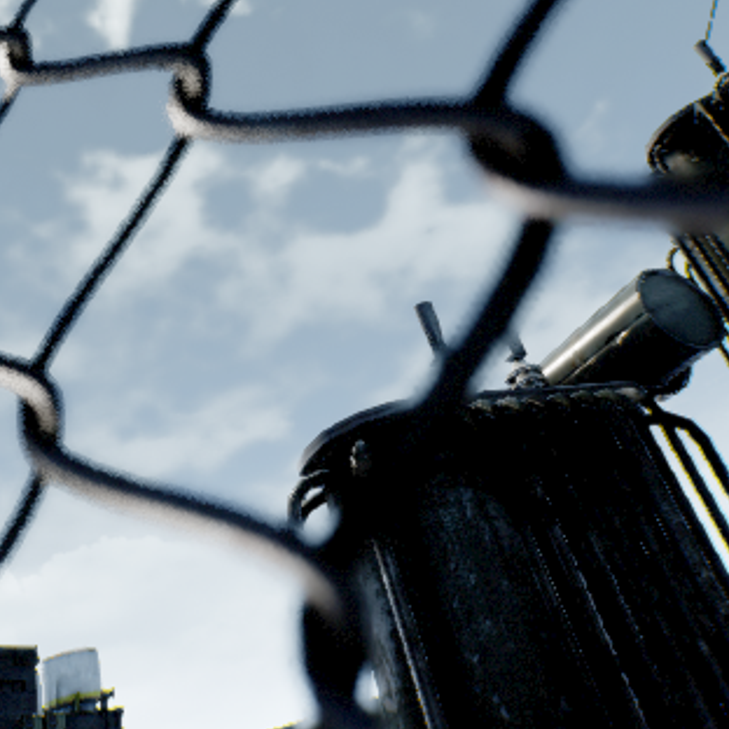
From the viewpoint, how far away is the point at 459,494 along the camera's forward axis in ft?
16.3

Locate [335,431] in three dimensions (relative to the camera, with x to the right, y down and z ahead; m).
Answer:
(-0.23, 0.42, 5.05)

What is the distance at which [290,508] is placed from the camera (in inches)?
198

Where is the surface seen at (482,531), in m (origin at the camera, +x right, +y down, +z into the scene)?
(0.69, 1.01, 4.88)

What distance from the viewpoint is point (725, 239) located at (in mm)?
9157

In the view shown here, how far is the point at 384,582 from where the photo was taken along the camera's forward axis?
15.7 feet

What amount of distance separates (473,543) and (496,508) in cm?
32

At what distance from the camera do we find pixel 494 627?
4574 mm

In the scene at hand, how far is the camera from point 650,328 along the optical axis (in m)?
6.20

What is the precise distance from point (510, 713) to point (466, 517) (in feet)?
3.53

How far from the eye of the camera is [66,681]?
54.2 metres

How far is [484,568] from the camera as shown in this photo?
15.6 feet

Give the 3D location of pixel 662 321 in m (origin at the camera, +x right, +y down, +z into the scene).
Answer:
(2.31, -0.38, 6.26)

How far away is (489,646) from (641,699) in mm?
958

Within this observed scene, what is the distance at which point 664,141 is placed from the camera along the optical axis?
969cm

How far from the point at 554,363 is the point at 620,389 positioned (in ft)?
4.29
